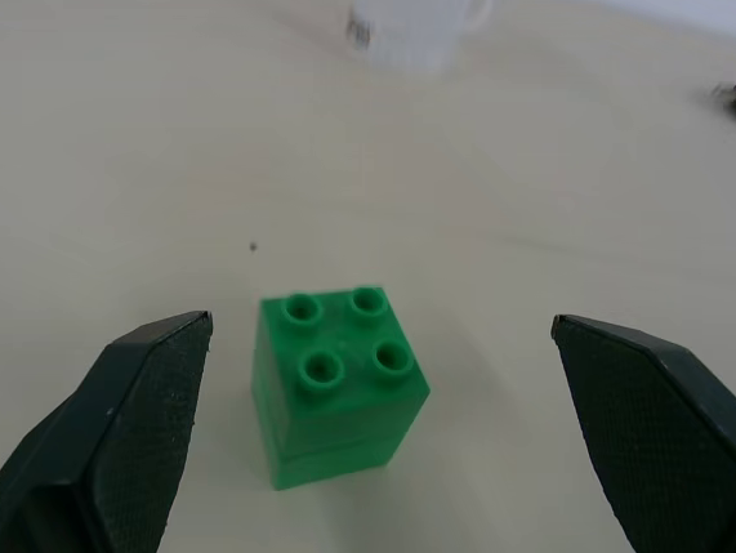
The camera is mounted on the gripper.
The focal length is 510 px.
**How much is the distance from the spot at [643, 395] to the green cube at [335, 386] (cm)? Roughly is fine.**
6

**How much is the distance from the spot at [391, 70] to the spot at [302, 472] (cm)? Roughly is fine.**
26

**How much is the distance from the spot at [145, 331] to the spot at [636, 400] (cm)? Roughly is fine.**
8

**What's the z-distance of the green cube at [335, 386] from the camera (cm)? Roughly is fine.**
10

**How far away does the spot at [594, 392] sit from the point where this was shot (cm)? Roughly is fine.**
9

